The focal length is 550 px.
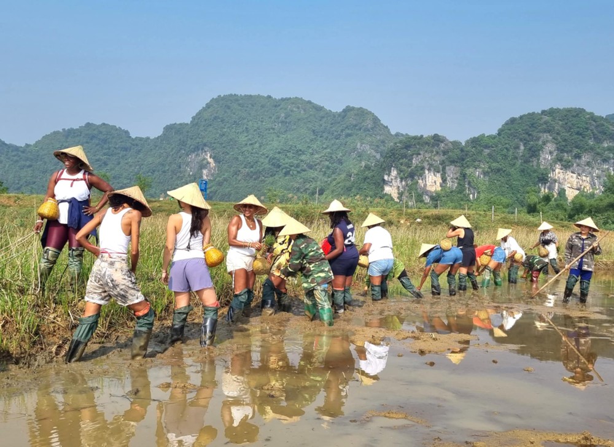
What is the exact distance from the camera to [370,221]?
31.3ft

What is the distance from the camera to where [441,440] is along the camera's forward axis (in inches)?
139

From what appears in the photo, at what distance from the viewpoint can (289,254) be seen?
733 centimetres

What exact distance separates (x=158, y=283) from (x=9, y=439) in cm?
365

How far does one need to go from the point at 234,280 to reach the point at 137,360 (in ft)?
6.76

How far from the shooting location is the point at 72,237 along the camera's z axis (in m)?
5.94

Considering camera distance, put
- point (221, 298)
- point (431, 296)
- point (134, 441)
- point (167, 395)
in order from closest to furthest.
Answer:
1. point (134, 441)
2. point (167, 395)
3. point (221, 298)
4. point (431, 296)

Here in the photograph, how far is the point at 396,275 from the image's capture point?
9.94 m

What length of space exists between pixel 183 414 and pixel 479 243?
1570 cm

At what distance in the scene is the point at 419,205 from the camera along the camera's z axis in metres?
63.0

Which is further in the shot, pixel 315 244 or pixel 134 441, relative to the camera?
pixel 315 244

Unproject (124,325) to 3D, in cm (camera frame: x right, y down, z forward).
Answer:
(-208, 116, 624)

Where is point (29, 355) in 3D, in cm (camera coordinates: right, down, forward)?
(-259, 123, 510)

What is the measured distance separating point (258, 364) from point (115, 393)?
1424mm

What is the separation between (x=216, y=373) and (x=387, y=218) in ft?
100.0

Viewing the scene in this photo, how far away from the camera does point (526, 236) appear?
20.7m

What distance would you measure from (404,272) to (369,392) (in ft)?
18.5

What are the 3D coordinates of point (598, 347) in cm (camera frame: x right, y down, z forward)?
(338, 143, 633)

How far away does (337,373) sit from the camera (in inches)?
199

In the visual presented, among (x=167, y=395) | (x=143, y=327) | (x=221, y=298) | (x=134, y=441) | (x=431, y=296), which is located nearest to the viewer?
(x=134, y=441)

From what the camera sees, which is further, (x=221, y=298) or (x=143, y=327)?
(x=221, y=298)

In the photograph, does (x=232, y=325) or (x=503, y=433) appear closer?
(x=503, y=433)

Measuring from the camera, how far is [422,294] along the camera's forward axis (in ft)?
34.4
